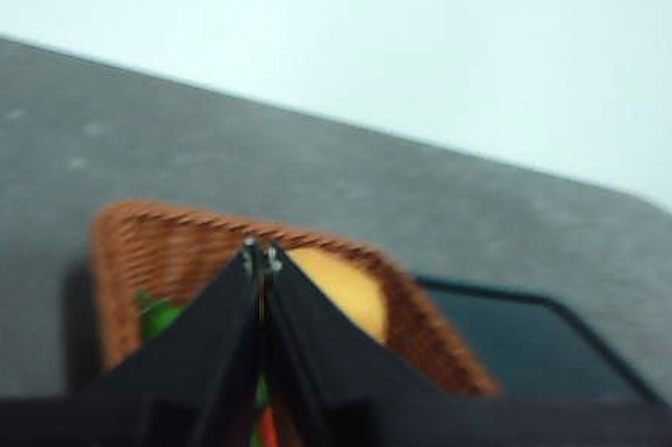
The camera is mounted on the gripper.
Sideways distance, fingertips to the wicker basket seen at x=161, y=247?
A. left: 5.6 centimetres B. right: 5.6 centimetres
A
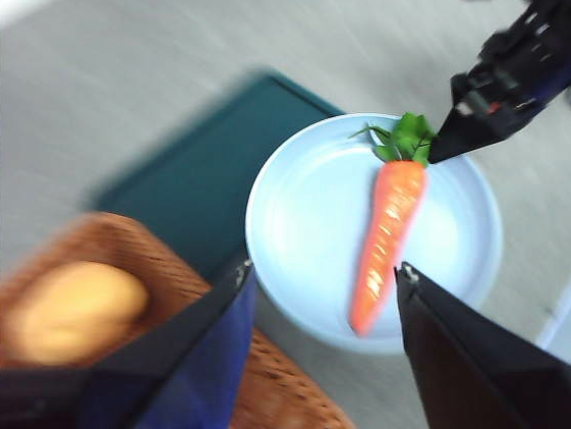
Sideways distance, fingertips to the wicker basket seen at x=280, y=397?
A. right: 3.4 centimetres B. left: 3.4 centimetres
B
